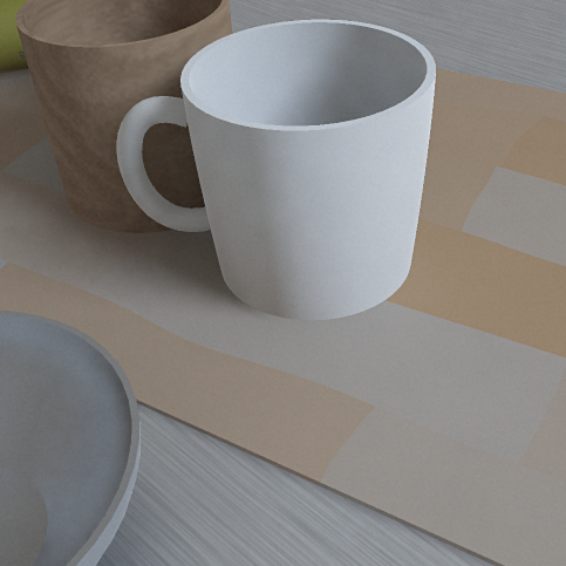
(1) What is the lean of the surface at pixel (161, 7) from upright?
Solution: 0 deg.
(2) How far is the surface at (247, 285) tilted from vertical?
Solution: 5 deg.
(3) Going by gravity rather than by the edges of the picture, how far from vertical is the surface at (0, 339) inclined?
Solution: 20 deg.
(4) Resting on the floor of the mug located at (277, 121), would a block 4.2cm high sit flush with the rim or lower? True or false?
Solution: True.
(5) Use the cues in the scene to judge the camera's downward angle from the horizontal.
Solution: 39 deg.
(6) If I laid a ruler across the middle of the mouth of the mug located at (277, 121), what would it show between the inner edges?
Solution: 8.7cm.
